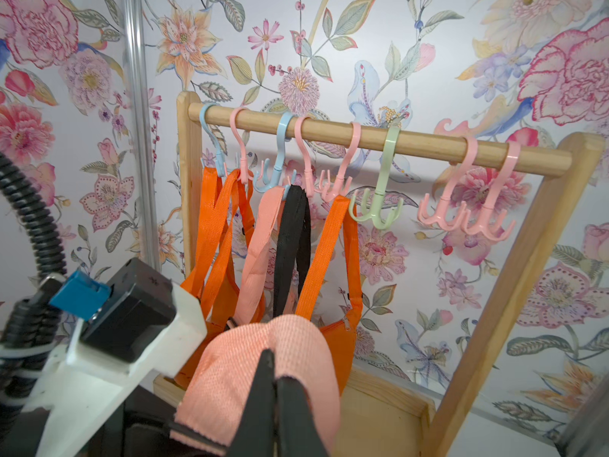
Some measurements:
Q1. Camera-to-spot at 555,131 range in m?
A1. 0.509 metres

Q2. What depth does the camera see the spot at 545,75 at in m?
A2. 0.486 metres

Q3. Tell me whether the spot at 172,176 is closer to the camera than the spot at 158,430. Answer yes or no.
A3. no

